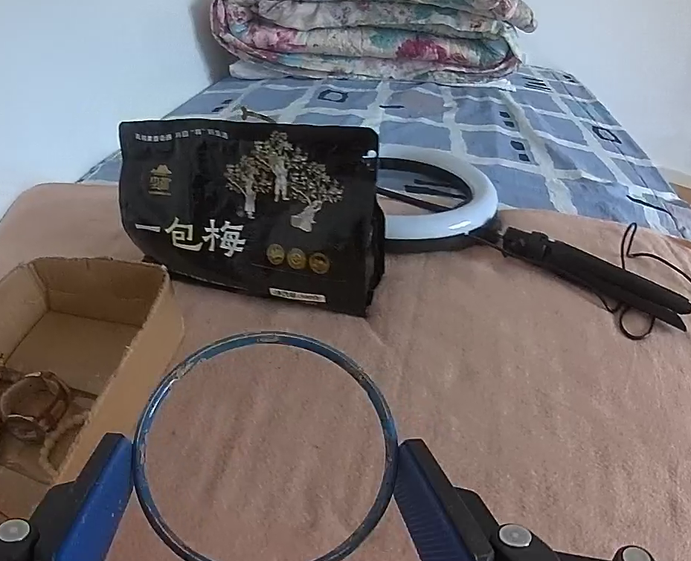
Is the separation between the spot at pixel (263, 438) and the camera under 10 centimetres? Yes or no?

no

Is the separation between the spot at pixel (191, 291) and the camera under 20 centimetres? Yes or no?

no

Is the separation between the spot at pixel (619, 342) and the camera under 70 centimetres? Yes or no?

yes

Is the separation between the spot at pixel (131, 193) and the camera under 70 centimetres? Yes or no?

yes

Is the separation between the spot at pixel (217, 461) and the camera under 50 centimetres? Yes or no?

yes

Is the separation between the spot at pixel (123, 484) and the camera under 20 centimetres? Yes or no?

yes

